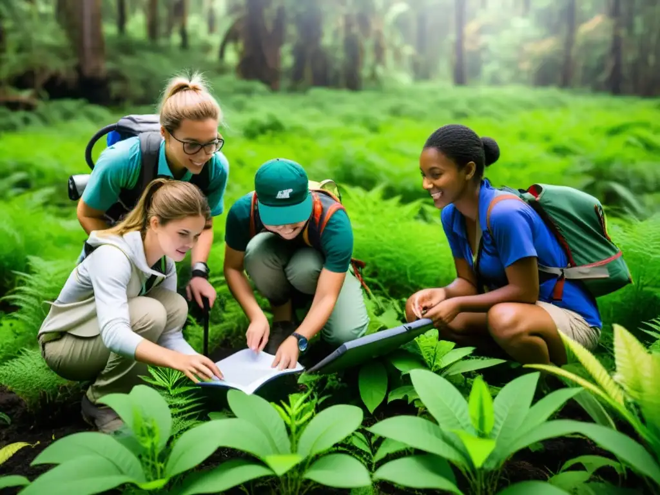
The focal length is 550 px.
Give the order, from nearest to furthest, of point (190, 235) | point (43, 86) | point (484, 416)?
point (484, 416) → point (190, 235) → point (43, 86)

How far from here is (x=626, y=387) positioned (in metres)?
1.79

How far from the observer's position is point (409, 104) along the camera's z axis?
11.8m

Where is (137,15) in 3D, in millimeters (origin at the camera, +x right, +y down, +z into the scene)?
(-4218, -5080, 12094)

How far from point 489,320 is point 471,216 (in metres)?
0.52

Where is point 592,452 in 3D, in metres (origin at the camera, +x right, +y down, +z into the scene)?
(1.11, 0.87, 2.34)

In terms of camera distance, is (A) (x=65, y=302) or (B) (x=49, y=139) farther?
(B) (x=49, y=139)

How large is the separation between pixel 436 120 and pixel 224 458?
9.52 metres

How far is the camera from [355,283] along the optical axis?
323 cm

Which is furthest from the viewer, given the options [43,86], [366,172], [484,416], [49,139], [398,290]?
[43,86]

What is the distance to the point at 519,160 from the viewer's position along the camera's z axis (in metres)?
6.72

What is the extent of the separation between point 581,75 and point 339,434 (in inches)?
560

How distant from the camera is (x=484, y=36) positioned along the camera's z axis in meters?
12.8

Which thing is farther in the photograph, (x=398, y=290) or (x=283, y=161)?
(x=398, y=290)

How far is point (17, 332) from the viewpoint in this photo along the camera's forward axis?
10.6 feet

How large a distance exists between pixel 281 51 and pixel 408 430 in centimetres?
1246

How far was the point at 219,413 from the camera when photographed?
2.20 meters

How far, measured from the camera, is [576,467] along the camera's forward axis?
7.35ft

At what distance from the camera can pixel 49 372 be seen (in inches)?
105

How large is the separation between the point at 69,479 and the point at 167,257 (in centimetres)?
130

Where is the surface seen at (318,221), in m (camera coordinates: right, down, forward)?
(-0.06, -0.14, 2.87)

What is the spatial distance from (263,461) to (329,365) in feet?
1.78

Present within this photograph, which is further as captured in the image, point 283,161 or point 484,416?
point 283,161
